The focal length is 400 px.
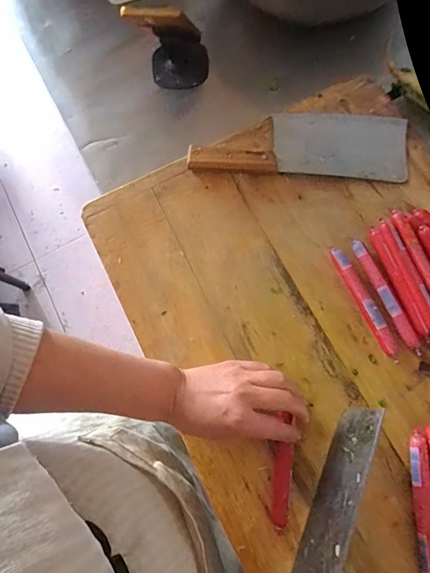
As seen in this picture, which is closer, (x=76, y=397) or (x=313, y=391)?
(x=76, y=397)

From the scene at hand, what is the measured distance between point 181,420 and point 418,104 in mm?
560

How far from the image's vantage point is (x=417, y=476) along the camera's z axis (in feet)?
1.311

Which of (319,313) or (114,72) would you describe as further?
(114,72)

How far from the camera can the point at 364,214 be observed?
1.625 ft

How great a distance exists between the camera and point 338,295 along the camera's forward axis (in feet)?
1.522

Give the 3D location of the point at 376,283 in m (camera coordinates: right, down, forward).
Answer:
(0.185, -0.003, 0.456)

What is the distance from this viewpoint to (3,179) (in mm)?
1570

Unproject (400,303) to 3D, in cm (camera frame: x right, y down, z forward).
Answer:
(20.7, 1.9, 44.4)

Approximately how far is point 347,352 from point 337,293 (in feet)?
0.229

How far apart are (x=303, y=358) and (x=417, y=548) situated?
208mm

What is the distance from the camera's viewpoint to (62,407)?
35.1cm

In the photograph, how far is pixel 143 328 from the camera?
1.509ft

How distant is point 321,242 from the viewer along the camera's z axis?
0.489 metres

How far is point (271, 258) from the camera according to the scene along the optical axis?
48.9cm

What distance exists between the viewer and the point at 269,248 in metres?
0.494

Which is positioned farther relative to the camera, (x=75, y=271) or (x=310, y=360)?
(x=75, y=271)

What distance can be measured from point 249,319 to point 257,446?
0.453 ft

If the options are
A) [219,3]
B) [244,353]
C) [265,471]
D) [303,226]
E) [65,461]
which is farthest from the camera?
[219,3]

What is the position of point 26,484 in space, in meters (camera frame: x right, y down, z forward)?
(-0.091, 0.095, 0.190)

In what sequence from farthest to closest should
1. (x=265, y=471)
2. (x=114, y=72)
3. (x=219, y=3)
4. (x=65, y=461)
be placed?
(x=219, y=3), (x=114, y=72), (x=265, y=471), (x=65, y=461)

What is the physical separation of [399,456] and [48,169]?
5.107ft

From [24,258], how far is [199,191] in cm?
115.1
